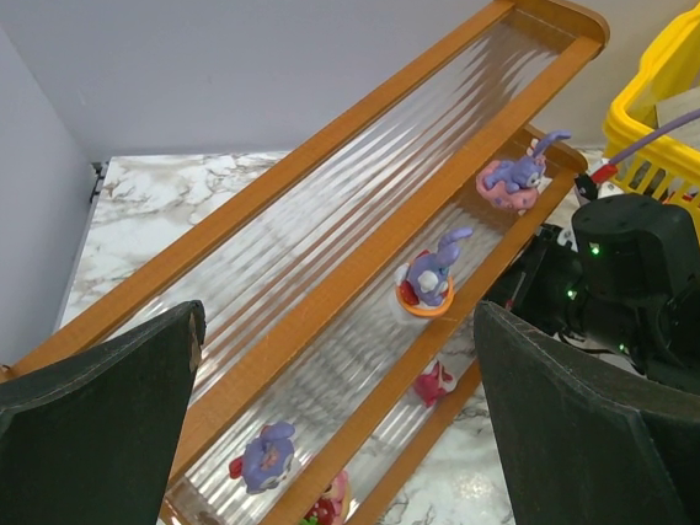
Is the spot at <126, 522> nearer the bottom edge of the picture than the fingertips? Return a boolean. true
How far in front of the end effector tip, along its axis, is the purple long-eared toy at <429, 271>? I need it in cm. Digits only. 13.5
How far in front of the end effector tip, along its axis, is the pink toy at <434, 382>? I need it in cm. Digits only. 12.5
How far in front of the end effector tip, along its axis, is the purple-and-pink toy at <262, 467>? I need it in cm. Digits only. 0.7
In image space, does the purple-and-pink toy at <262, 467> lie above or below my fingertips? below
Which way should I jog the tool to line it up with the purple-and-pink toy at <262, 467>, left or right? left
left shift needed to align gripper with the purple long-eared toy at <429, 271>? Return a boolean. false
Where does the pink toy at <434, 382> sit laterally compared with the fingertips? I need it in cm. right: 8.2
